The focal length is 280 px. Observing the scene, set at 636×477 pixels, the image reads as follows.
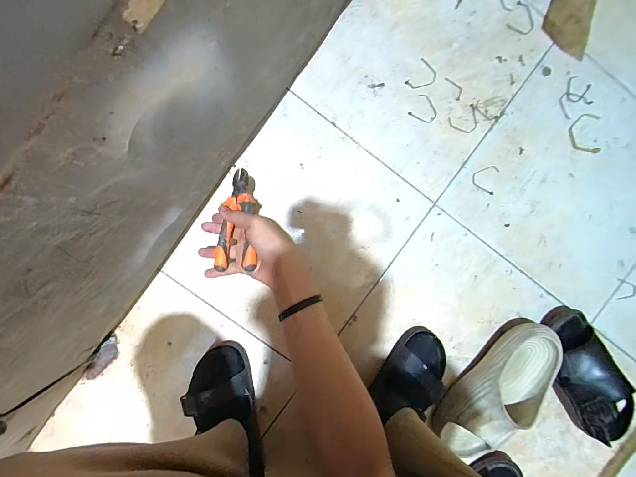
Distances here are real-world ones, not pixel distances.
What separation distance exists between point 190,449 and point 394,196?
1.609 feet

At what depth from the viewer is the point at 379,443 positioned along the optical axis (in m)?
0.299

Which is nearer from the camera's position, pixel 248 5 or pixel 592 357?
pixel 248 5

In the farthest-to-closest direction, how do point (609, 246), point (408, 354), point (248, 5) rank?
1. point (609, 246)
2. point (408, 354)
3. point (248, 5)

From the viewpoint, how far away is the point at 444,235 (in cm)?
53.6

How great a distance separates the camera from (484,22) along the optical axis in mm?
521

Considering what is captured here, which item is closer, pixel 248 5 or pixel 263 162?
pixel 248 5

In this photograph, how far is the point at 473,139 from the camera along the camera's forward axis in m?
0.538

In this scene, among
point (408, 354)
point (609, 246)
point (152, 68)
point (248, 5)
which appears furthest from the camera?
point (609, 246)

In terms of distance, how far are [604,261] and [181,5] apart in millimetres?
799

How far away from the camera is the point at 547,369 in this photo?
1.670 feet

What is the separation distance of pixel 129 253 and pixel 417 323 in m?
0.490

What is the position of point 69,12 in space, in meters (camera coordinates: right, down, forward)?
(-0.121, -0.110, 0.137)

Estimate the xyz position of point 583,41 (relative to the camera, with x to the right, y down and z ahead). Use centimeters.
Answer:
(50.1, -37.3, 53.4)

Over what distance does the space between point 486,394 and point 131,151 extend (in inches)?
24.13

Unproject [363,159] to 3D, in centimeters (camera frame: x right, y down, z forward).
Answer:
(8.5, -14.7, 52.3)

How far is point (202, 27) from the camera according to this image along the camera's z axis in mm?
225

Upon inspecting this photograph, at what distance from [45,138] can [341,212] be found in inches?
16.10

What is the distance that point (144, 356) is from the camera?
514 millimetres

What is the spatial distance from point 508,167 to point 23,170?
0.656 m

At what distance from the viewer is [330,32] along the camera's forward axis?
20.14 inches

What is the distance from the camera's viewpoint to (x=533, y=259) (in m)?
0.562

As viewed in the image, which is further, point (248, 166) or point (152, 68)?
point (248, 166)
